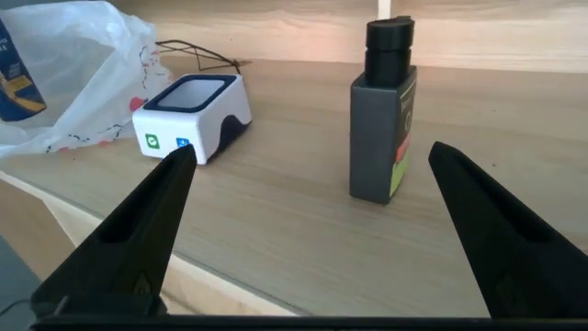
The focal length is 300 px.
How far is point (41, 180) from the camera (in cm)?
33.4
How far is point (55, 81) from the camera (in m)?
0.49
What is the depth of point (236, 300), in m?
0.21
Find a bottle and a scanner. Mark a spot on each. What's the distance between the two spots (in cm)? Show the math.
Bottle: at (383, 116), depth ≈ 20.1 cm
Scanner: at (191, 115), depth ≈ 29.6 cm
Difference in the image plane ≈ 16.2 cm
Depth difference = 29.6 - 20.1 = 9.5 cm
Straight-line distance = √(difference in the image plane² + depth difference²) = √(16.2² + 9.5²) = 18.8 cm
